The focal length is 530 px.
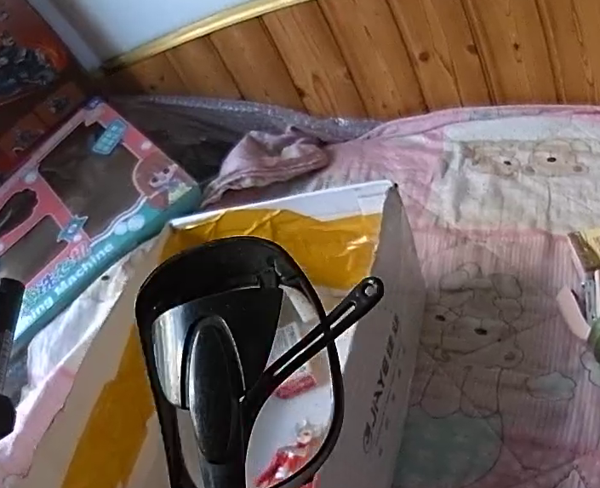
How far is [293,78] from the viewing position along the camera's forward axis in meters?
0.762

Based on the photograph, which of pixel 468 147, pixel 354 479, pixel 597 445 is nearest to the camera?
pixel 354 479

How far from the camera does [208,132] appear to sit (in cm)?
84.4

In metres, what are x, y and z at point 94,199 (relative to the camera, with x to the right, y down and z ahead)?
(-0.288, -0.072, 0.714)

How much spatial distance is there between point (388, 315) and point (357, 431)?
9.4 cm

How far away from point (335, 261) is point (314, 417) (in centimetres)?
14.5

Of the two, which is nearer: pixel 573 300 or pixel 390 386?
pixel 390 386

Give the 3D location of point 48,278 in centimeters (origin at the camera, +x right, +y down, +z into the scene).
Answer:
(-33.6, 3.6, 65.2)

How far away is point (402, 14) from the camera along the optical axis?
0.632 m

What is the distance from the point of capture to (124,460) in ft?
1.313

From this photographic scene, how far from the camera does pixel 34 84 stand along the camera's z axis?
30.58 inches

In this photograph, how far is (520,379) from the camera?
1.207ft

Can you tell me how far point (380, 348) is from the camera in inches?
12.85

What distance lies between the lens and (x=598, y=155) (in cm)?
54.2

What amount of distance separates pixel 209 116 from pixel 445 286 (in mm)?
514

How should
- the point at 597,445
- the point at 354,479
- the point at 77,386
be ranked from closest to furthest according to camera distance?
the point at 354,479 → the point at 597,445 → the point at 77,386

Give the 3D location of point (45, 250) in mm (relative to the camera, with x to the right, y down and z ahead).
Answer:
(-357, -2, 686)

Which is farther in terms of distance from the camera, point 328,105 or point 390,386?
point 328,105

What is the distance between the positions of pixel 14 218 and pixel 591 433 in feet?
2.607

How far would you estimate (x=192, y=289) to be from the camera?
136 mm

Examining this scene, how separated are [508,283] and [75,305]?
507 millimetres

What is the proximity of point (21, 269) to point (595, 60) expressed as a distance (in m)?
0.821

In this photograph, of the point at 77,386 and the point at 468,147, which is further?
the point at 468,147
